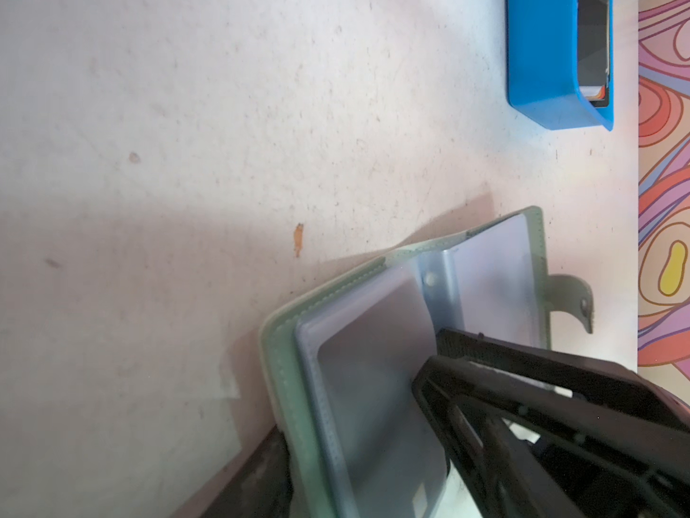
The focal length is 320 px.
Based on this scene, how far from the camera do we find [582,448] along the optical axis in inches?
3.11

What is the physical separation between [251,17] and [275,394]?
9.4 cm

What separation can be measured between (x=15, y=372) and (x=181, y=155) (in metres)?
0.05

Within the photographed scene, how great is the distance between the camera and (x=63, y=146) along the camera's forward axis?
0.07 m

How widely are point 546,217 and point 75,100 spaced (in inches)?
10.16

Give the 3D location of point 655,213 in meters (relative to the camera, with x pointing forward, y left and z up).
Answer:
(0.526, -0.589, 0.080)

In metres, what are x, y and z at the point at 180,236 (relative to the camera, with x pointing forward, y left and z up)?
(0.083, 0.039, 0.005)

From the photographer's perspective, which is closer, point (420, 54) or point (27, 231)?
point (27, 231)

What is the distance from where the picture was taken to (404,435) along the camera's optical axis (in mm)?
111

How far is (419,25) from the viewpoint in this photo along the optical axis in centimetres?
13.2

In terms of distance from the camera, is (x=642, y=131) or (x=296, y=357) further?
(x=642, y=131)

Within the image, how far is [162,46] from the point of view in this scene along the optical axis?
0.261 feet

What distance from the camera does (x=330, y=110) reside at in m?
0.11

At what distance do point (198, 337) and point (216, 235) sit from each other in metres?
0.02

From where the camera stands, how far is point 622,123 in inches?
16.04

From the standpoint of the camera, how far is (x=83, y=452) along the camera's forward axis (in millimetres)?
75

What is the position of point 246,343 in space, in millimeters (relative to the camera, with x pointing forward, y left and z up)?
(93, 26, -22)

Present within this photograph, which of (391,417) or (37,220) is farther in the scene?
(391,417)

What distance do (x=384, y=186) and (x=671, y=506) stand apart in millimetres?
117

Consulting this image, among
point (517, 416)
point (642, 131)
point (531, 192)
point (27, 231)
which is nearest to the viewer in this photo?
point (27, 231)

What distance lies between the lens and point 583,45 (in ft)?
0.55

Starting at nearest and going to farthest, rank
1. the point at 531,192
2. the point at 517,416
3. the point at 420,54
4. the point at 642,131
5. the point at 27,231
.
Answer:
the point at 27,231 < the point at 517,416 < the point at 420,54 < the point at 531,192 < the point at 642,131

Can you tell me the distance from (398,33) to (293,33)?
0.05 meters
